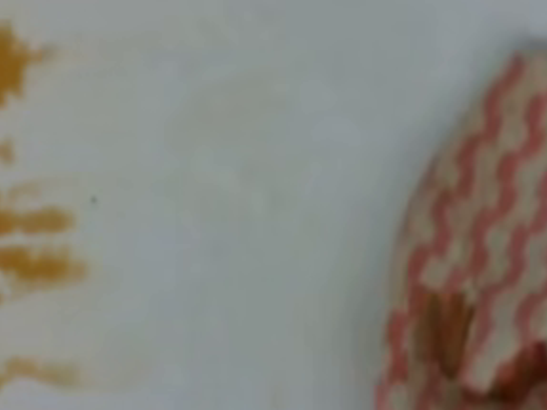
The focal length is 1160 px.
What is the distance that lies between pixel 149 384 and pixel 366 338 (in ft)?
0.242

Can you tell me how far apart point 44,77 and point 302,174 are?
3.85 inches

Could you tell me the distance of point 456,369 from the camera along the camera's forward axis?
360mm

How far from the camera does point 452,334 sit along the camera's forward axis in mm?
362

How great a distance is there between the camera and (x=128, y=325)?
388 millimetres

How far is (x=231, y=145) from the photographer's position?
39.9cm

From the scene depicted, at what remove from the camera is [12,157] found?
1.332 ft

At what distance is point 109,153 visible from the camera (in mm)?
403

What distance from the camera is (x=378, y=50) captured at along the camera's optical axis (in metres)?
0.401

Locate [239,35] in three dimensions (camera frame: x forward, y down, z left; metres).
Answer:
(0.408, -0.059, 0.012)

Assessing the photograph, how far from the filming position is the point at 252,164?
0.396 m

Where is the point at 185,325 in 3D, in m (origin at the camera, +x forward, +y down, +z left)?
(0.386, 0.040, 0.029)

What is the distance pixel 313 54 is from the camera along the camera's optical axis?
40.3cm

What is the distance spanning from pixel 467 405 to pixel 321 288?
0.207ft

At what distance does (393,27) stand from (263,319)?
109mm

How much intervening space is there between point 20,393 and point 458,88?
180mm

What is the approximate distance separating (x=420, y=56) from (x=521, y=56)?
0.034m

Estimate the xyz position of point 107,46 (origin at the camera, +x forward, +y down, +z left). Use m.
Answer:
(0.412, -0.055, 0.058)
